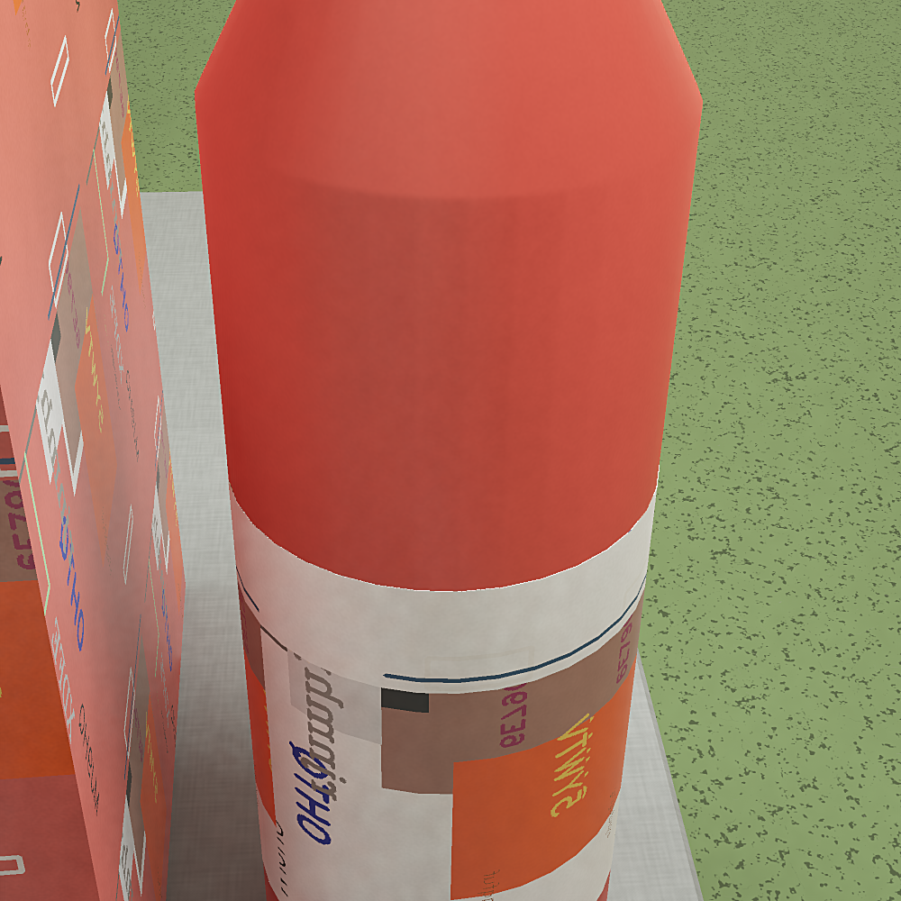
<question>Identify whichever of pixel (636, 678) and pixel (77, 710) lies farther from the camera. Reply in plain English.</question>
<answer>As for pixel (636, 678) and pixel (77, 710), the farther away is pixel (636, 678).</answer>
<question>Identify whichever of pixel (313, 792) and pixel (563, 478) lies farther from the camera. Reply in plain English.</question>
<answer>As for pixel (313, 792) and pixel (563, 478), the farther away is pixel (313, 792).</answer>
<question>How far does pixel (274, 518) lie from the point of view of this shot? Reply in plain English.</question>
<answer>Along the camera's viewing axis, pixel (274, 518) is 0.270 m out.</answer>
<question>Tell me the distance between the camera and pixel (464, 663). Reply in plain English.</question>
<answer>Pixel (464, 663) appears at a camera distance of 0.273 m.</answer>
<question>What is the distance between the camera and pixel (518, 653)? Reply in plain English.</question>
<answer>By my estimate, pixel (518, 653) is 0.275 m from the camera.</answer>
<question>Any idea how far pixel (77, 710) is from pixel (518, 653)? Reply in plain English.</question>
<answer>Between pixel (77, 710) and pixel (518, 653), the distance is 0.082 m.</answer>
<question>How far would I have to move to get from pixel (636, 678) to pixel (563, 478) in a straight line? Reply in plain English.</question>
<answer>Between pixel (636, 678) and pixel (563, 478), the distance is 0.226 m.</answer>
